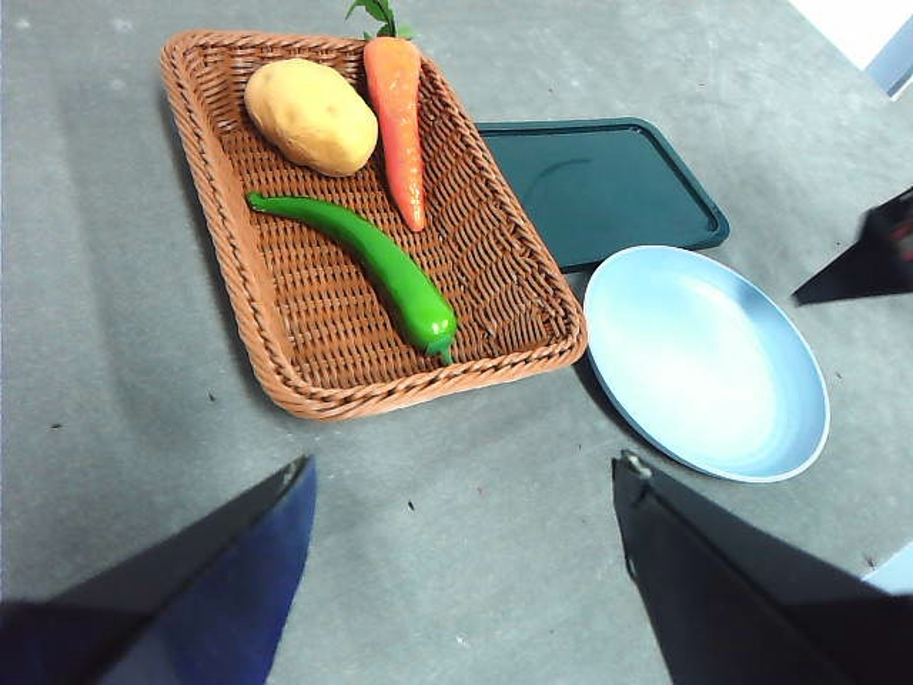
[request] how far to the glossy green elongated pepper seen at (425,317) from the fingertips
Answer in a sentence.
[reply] It measures 24.8 cm.
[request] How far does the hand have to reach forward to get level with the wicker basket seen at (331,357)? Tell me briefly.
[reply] Around 23.6 cm to go.
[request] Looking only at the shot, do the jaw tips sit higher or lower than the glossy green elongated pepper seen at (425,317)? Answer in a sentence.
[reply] The jaw tips are lower in the shot.
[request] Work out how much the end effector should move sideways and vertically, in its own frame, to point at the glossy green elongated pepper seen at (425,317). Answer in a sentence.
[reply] Go 2.4 cm left and 4.6 cm down.
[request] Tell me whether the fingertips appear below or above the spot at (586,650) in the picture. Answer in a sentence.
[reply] In the picture, the fingertips are above the spot at (586,650).
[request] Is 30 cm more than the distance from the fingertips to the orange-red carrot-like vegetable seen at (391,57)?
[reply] No.
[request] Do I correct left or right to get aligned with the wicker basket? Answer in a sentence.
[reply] For the wicker basket, it's left.
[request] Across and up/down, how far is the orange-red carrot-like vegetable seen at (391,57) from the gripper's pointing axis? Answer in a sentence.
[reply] You'd move 5.3 cm left and 10.0 cm up.
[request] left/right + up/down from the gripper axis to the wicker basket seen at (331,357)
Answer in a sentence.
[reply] Shift 7.9 cm left and 6.8 cm down.
